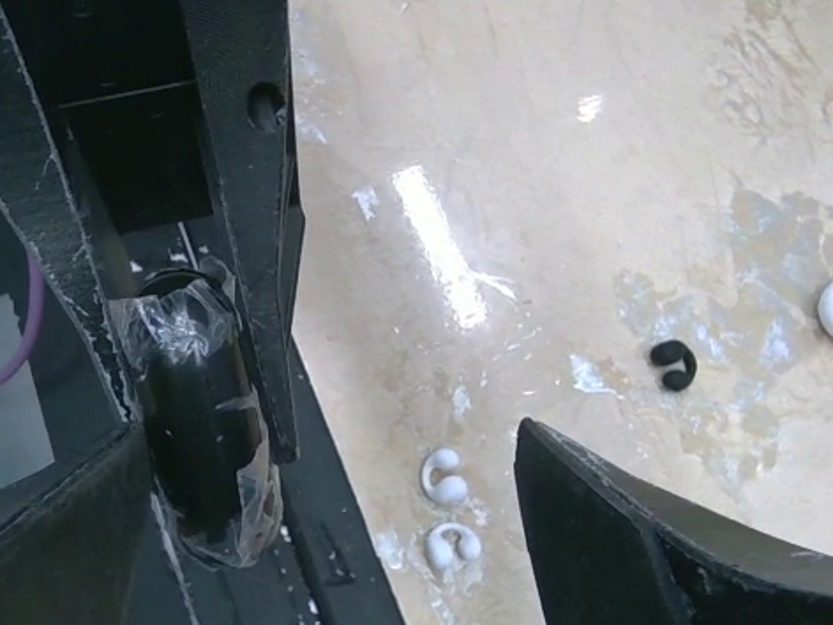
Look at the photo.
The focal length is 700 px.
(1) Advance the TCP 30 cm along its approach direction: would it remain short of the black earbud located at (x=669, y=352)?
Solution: No.
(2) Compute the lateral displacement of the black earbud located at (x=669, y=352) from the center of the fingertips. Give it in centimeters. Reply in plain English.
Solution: Roughly 17.5 cm to the right for the black earbud located at (x=669, y=352).
